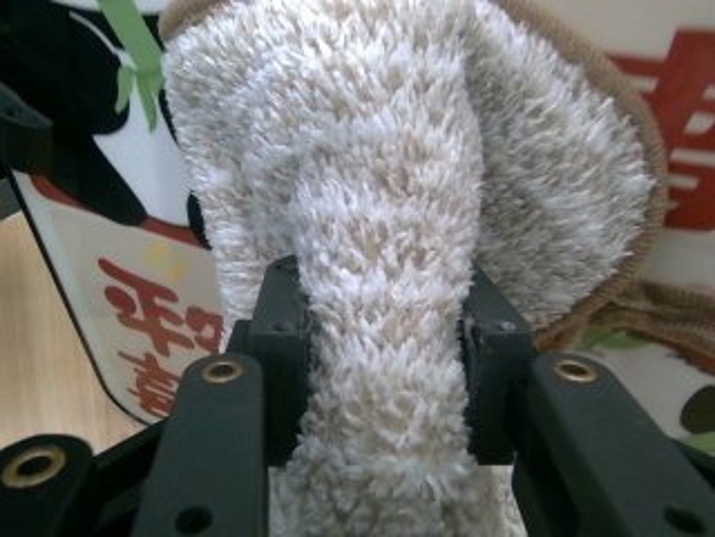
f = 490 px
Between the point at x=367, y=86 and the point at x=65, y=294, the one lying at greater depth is the point at x=65, y=294.
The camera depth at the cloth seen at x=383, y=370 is 0.08 m.
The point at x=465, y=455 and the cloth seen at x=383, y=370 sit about 0.02 m from each other.
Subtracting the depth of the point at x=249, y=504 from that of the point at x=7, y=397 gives 0.25 m.
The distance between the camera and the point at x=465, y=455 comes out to 0.08 m.
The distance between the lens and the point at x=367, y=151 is 0.08 m.
